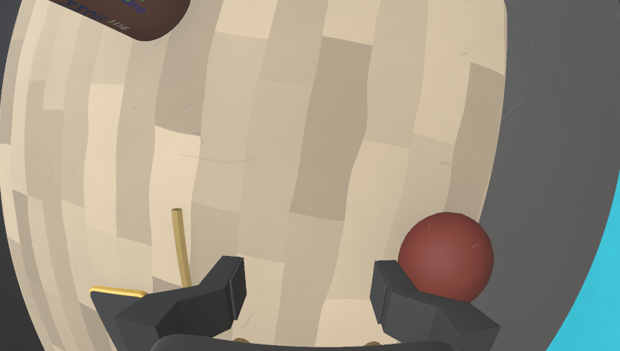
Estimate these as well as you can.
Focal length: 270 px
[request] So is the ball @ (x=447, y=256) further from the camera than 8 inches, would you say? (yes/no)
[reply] No
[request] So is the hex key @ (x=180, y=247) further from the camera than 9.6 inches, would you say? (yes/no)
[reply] No
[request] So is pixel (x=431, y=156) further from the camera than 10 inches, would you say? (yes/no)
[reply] No
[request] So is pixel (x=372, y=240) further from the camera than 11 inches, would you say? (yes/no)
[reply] No
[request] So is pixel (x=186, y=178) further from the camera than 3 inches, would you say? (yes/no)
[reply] Yes
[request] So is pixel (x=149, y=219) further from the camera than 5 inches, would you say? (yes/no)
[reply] Yes
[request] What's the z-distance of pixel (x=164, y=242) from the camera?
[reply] 6.4 inches
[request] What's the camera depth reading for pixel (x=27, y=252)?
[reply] 6.6 inches
